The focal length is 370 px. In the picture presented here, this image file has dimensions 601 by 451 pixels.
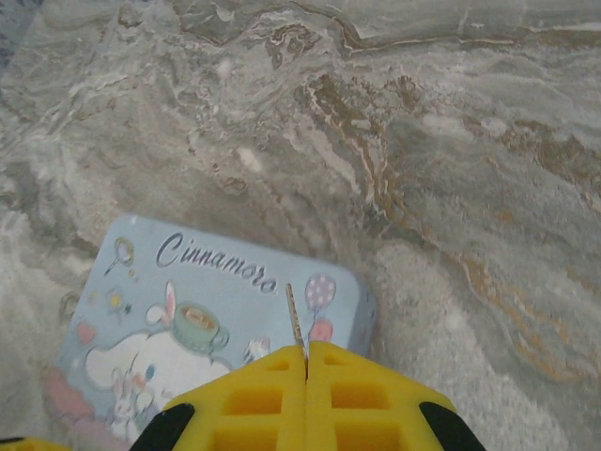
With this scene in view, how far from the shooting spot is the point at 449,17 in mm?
287

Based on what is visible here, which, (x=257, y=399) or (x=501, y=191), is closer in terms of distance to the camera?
(x=257, y=399)

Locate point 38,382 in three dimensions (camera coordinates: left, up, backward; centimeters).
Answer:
(23.2, -13.9, -32.0)

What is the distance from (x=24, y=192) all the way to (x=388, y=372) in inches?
18.52

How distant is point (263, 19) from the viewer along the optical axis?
1.173 feet

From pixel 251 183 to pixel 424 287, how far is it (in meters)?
0.159

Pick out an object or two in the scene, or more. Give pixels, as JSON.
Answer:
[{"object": "key", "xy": [295, 315]}]

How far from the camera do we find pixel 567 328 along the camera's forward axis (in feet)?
0.668

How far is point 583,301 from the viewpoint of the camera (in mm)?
205

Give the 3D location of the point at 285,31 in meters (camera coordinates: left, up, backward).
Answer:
(0.016, 0.182, -0.343)

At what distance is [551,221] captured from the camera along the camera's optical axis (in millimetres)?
222

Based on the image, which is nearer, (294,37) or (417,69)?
(417,69)

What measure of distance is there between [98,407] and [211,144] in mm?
220

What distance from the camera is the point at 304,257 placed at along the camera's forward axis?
0.620ft

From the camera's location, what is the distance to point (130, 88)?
15.59 inches

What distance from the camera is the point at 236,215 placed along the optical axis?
30.1 centimetres

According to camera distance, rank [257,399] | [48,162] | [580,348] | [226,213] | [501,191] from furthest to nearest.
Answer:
[48,162] → [226,213] → [501,191] → [580,348] → [257,399]

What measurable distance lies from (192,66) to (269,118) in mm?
121
